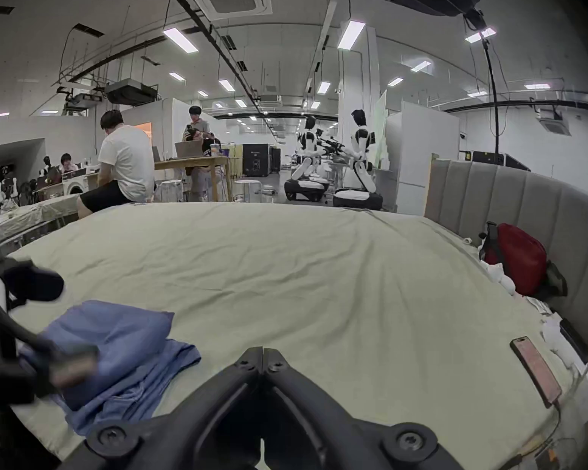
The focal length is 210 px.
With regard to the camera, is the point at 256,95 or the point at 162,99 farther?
the point at 256,95

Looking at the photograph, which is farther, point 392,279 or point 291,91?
point 291,91

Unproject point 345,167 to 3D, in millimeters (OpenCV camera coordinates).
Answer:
(932, -1222, 3730)

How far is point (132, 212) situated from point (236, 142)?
24.888ft

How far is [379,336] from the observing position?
277mm

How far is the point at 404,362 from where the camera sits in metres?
0.231

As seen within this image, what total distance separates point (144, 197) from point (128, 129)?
2.013 feet

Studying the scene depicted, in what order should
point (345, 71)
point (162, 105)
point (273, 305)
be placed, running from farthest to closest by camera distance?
point (162, 105), point (345, 71), point (273, 305)

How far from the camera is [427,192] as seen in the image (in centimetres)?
110.3

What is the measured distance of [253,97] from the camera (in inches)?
289.15

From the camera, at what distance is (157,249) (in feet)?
1.625

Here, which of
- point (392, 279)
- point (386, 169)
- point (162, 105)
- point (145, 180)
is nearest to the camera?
point (392, 279)

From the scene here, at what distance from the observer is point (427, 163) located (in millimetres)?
2703

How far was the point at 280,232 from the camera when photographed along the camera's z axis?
68.3cm

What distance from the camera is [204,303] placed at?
31.7cm

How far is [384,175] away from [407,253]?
3284 millimetres

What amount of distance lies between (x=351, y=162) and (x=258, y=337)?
10.325 ft

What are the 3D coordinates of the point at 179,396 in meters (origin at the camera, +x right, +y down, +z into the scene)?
(-0.116, 0.169, 0.160)

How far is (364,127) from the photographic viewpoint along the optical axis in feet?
8.812

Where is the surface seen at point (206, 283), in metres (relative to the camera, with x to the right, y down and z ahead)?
(-0.164, 0.090, 0.373)

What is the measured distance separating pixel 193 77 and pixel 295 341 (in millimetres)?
8368

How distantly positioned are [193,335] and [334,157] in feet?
12.844

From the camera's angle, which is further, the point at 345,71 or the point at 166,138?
the point at 166,138
